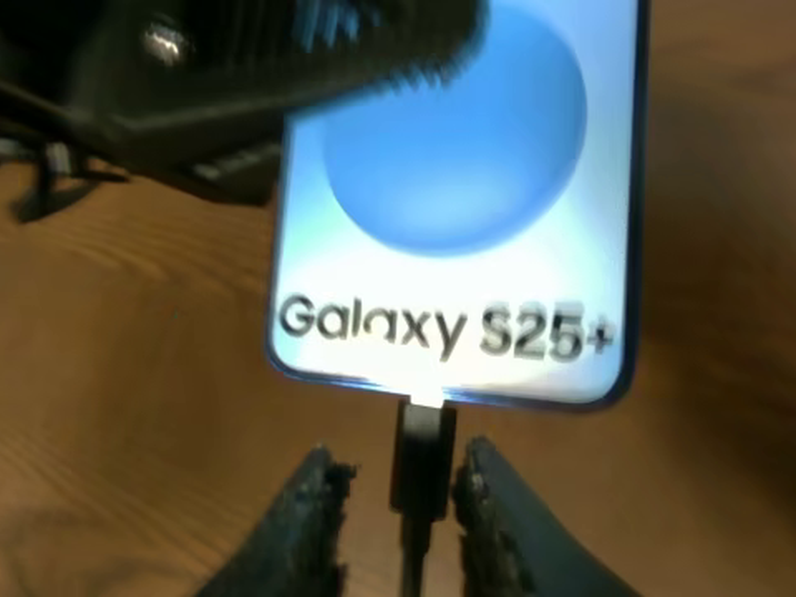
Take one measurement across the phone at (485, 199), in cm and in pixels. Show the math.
True size ≈ 7.1 cm
Edge pixels: (281, 192), (640, 205)
Size in the image = sqrt((640 - 281)^2 + (205 - 192)^2) = 359 px
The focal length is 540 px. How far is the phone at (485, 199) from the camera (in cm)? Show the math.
Depth = focal length * true size / size in the image = 540 * 7.1 / 359 = 10.7 cm
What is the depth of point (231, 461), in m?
0.358
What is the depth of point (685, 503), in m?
0.271
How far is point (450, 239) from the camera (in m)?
0.105
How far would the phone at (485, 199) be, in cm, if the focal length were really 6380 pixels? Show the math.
Depth = focal length * true size / size in the image = 6380 * 7.1 / 359 = 126.2 cm
